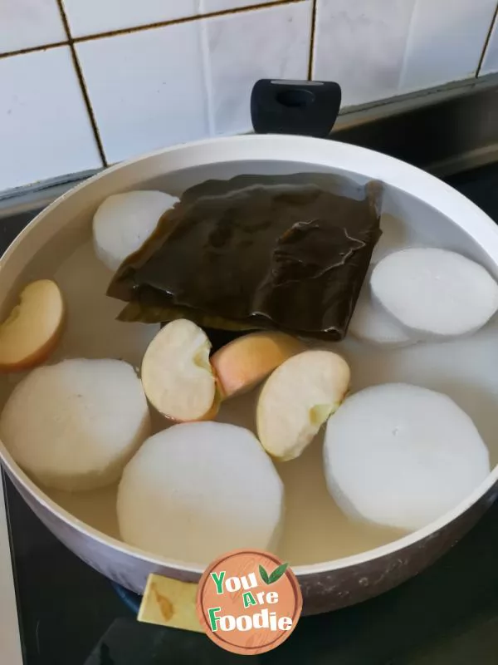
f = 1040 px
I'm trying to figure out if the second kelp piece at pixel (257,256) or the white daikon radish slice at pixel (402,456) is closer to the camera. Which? The white daikon radish slice
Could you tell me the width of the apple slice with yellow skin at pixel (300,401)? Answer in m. About 0.032 m
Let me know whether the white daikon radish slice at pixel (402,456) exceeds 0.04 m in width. Yep
